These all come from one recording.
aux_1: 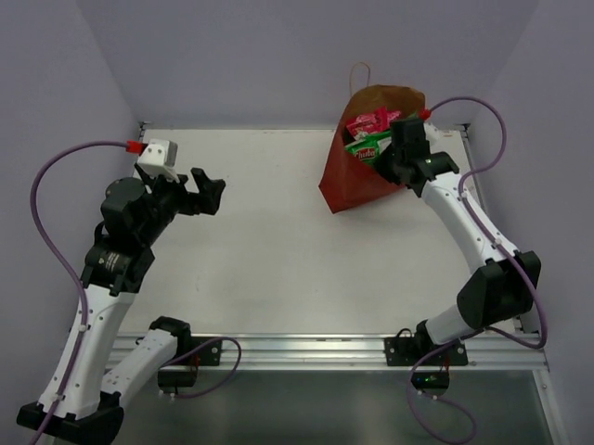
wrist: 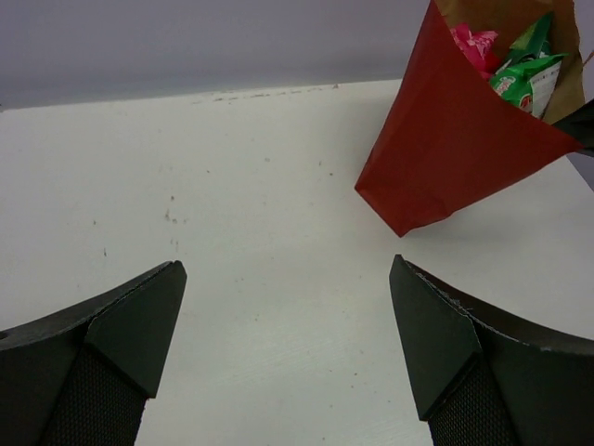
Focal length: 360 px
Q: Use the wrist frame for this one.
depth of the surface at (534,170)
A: 42.5 cm.
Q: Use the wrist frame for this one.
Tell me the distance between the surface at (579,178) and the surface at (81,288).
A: 91.3 cm.
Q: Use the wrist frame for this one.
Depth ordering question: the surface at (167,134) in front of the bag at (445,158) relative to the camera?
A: Nope.
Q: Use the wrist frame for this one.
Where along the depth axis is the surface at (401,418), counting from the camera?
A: 45.1 cm.
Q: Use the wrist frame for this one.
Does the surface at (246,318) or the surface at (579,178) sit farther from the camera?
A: The surface at (579,178).
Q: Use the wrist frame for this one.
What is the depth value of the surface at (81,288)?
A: 44.7 cm.
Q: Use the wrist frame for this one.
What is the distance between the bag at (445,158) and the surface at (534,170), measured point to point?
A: 10.0 cm.
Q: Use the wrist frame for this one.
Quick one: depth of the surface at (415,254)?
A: 57.2 cm.
